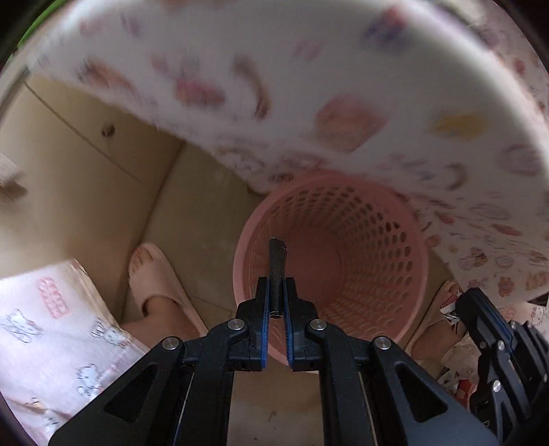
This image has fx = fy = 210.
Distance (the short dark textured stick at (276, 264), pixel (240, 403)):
47.1 cm.
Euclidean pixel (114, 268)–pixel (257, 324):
39.1 cm.
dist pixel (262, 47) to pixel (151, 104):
8.0 cm.
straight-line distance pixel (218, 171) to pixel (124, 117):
24.8 cm.
